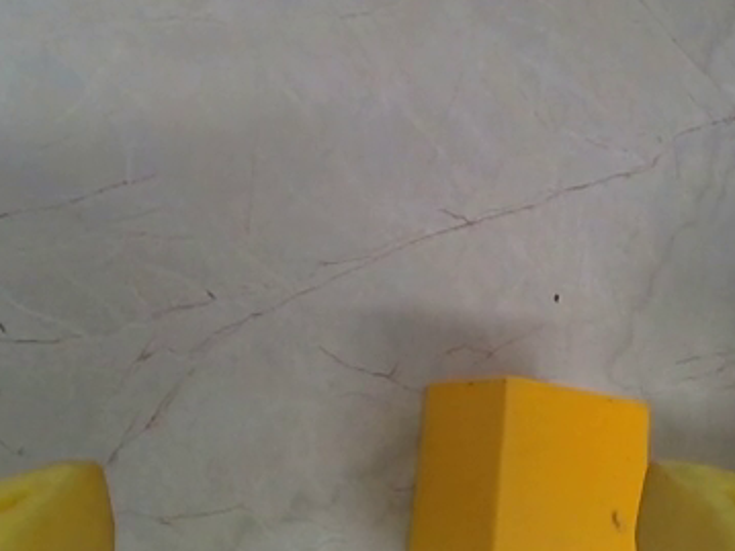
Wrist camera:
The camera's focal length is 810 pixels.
| the yellow brick lateral side | right |
| gripper advance to level with the yellow brick (centimetres) | 3.2 |
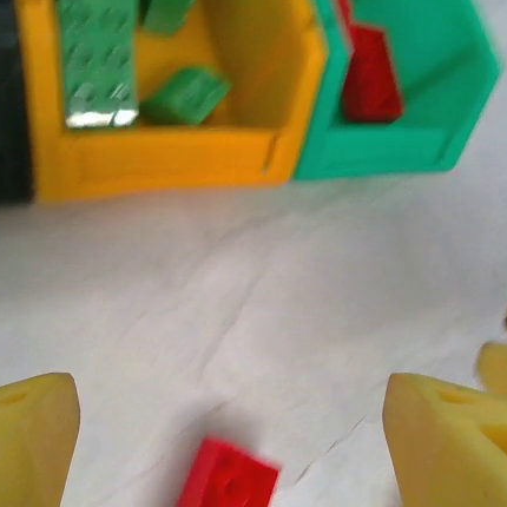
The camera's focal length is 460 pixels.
| gripper advance to level with the loose red brick at column 228, row 482 (centimetres) | 5.6 |
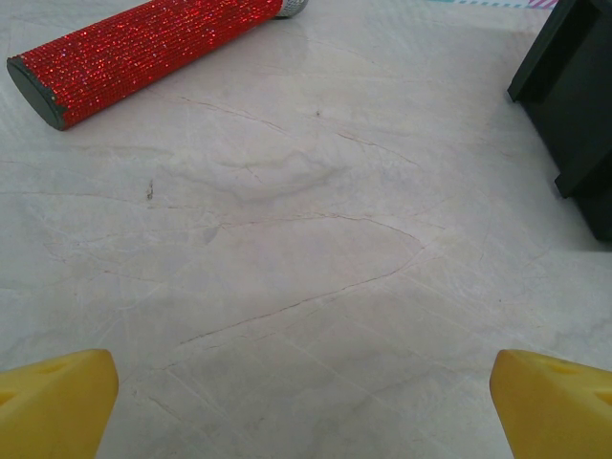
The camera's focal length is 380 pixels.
| gripper advance to level with the red cylinder at column 144, row 43 (centimetres) | 17.5 |
